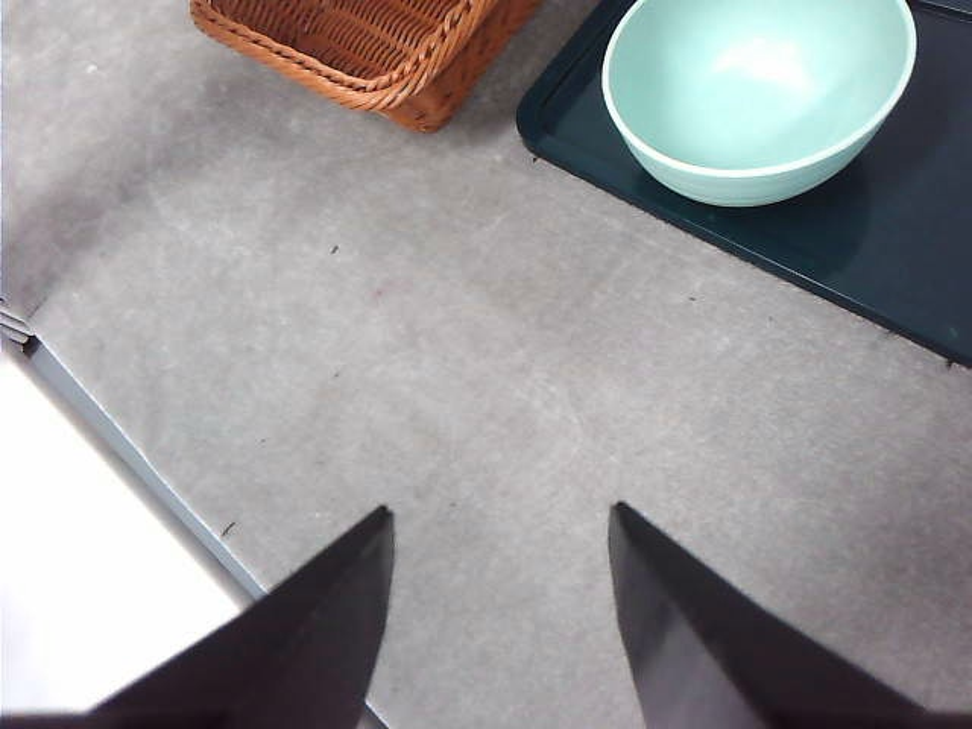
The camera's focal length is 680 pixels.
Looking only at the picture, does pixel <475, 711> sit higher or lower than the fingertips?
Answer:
Pixel <475, 711> is lower in the picture.
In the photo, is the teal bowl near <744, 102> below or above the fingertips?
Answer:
In the photo, the teal bowl near <744, 102> is above the fingertips.
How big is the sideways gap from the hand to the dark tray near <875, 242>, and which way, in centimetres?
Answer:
16.1 cm to the right, more or less.
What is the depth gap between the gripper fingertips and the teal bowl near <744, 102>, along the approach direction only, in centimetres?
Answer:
About 25.5 cm along the axis.
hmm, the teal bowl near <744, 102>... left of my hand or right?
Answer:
From what I can see, right.
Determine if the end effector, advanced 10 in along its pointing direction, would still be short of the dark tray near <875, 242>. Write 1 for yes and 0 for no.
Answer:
0
